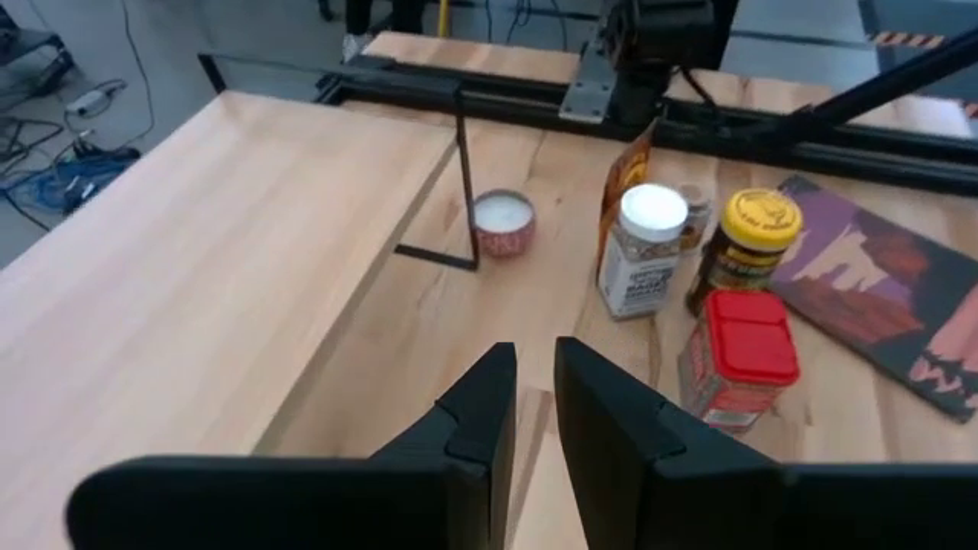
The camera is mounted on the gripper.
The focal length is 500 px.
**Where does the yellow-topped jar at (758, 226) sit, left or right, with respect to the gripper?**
right

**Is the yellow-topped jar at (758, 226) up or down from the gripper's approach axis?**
down

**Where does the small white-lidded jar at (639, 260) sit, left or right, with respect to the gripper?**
right

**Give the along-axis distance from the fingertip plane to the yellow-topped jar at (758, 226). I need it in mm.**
216 mm

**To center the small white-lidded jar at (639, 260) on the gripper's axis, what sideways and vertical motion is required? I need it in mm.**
right: 92 mm, down: 51 mm

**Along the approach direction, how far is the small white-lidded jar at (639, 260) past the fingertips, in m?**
0.236 m

